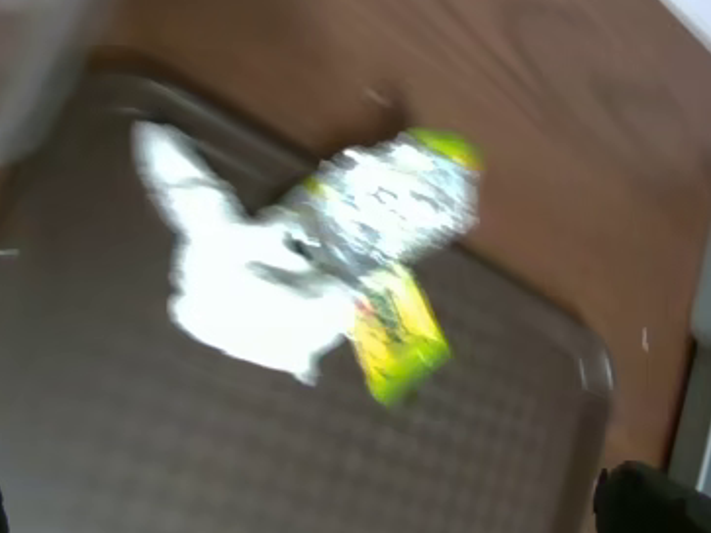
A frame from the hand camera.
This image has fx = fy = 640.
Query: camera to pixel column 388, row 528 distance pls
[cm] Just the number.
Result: 36.9
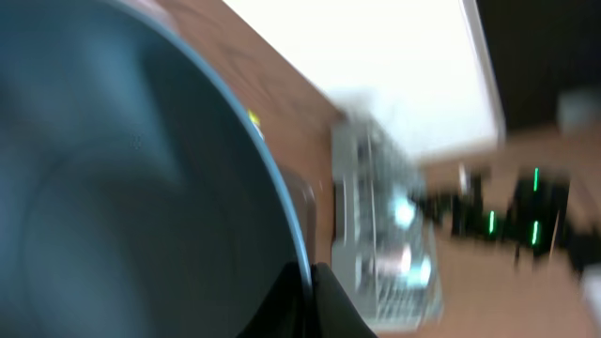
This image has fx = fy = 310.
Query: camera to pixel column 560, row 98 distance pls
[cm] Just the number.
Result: 90.0
